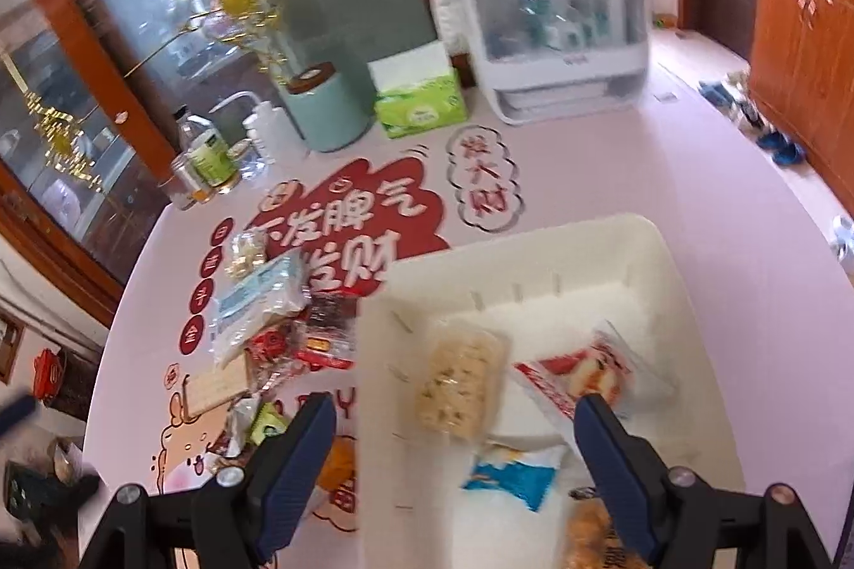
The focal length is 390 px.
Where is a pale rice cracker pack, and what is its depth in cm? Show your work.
Location: (463, 385)
Edges: (427, 370), (500, 393)
Size in pixels = √((500 − 427)² + (393 − 370)²) = 77 px
Actual size ≈ 6.3 cm
Depth = focal length × actual size ÷ size in pixels = 390 × 6.3 ÷ 77 = 31.9 cm
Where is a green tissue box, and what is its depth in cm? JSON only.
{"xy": [418, 97], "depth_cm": 52.6}
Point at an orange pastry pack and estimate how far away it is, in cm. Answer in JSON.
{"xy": [599, 556], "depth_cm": 19.7}
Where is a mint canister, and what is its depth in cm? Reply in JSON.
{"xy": [326, 112], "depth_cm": 54.6}
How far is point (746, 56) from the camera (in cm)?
171.3
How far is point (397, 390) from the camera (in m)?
0.314
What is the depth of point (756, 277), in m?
0.313
